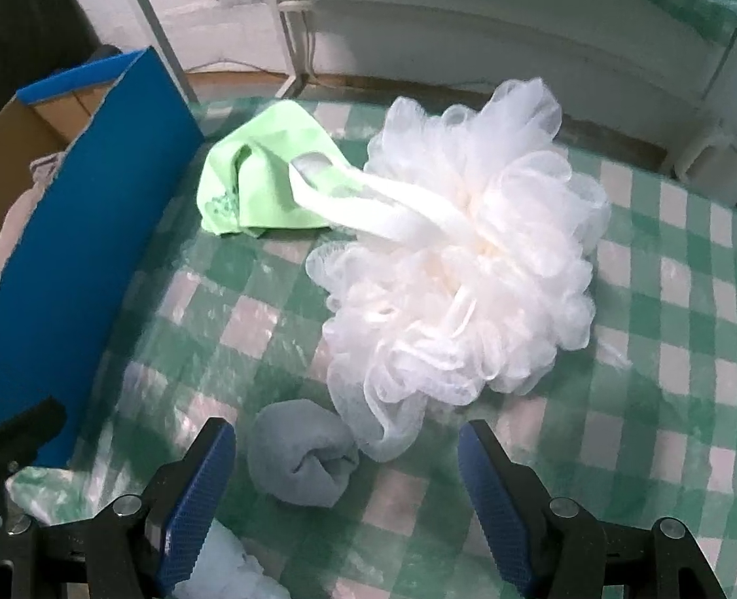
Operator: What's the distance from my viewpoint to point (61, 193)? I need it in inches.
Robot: 7.5 inches.
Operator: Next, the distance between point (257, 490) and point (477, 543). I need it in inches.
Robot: 5.2 inches.
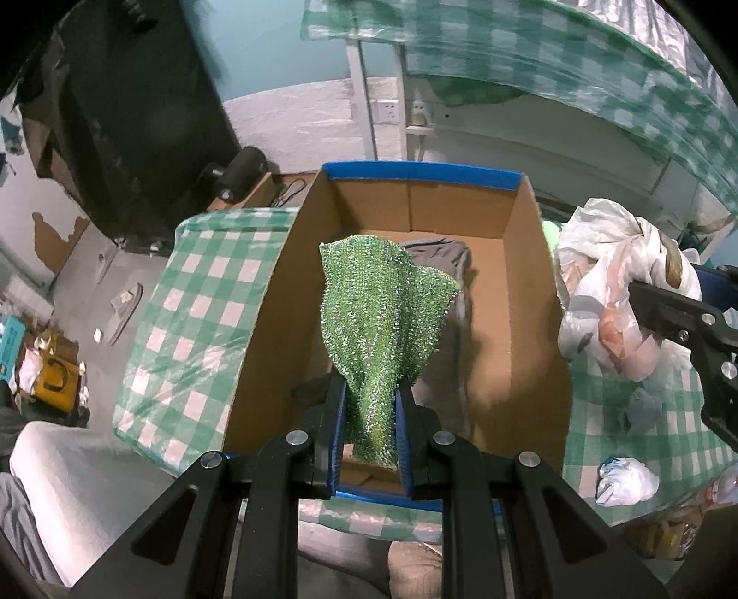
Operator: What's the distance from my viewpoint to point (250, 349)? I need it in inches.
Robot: 7.9 inches.
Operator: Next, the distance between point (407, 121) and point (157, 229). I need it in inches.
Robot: 35.8 inches.
